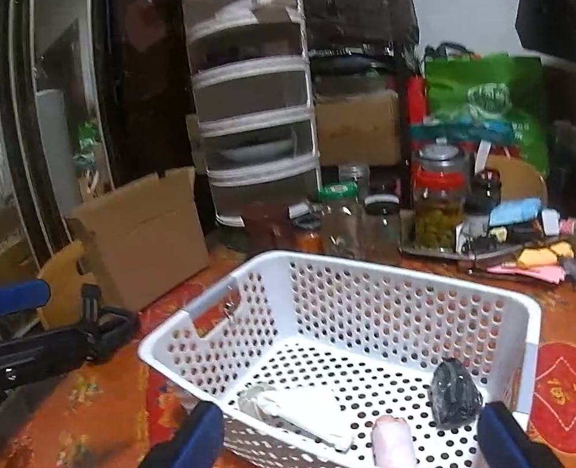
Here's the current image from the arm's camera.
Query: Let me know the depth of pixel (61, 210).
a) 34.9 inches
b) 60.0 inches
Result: a
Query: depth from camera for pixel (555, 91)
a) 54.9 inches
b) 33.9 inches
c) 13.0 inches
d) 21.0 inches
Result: b
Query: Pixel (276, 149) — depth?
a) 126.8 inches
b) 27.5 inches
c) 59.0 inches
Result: b
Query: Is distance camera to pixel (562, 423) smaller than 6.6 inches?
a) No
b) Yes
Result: a
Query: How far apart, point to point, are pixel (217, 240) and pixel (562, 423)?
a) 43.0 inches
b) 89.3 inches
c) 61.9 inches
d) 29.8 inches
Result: d
